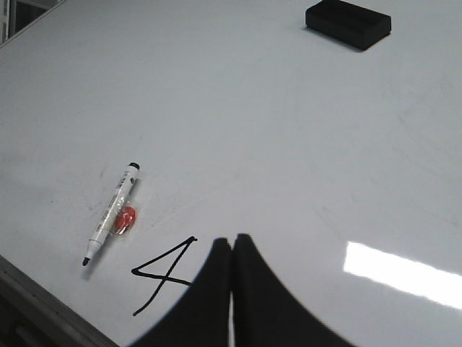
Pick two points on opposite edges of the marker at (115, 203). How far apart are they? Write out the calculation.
Actual size ~ 12.5 cm
Edges: (83, 265), (137, 164)
Size in the image = sqrt((137 - 83)**2 + (265 - 164)**2) = 115 px
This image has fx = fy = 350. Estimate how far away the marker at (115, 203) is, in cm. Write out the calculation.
Depth = focal length * actual size / size in the image = 350 * 12.5 / 115 = 38.0 cm
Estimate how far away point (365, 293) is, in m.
0.275
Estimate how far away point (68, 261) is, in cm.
37.8
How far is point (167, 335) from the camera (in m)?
0.064
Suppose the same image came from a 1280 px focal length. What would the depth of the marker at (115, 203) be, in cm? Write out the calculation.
Depth = focal length * actual size / size in the image = 1280 * 12.5 / 115 = 139.1 cm
